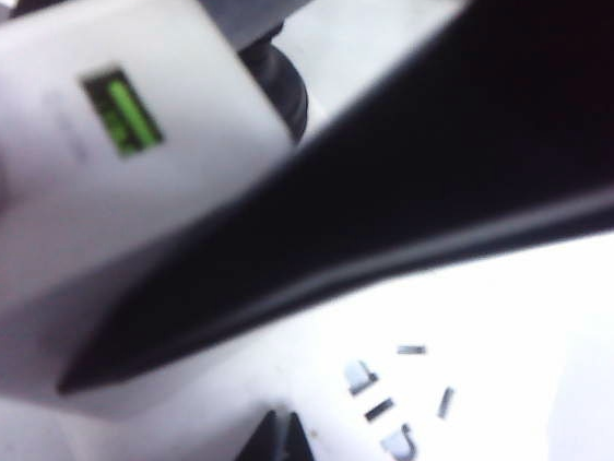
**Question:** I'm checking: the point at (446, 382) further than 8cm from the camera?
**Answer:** yes

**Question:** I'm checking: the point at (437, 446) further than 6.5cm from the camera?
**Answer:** yes

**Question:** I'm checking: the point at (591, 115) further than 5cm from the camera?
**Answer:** no

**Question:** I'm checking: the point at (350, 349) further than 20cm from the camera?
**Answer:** no

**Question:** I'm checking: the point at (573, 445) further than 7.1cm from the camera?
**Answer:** yes

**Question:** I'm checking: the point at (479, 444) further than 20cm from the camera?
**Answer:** no

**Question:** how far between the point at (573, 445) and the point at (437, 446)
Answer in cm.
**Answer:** 3.9cm

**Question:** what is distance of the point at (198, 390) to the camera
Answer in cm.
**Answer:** 12.6cm

